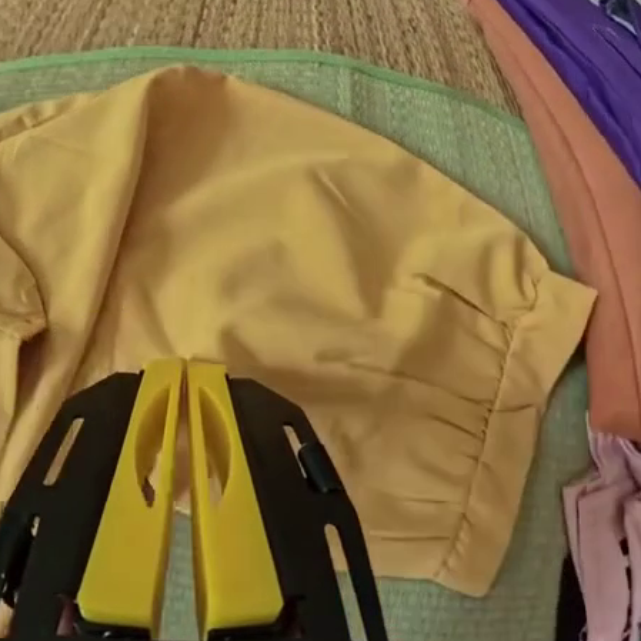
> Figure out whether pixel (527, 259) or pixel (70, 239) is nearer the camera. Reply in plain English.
Going with pixel (70, 239).
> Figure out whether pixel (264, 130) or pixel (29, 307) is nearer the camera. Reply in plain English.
Going with pixel (29, 307).
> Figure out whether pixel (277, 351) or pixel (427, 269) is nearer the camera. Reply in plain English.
Going with pixel (277, 351).
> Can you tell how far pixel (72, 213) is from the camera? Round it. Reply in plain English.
It's roughly 0.23m from the lens.
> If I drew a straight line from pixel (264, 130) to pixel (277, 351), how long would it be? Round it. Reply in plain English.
roughly 0.17m
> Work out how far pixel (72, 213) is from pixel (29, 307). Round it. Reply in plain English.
I get 0.07m.
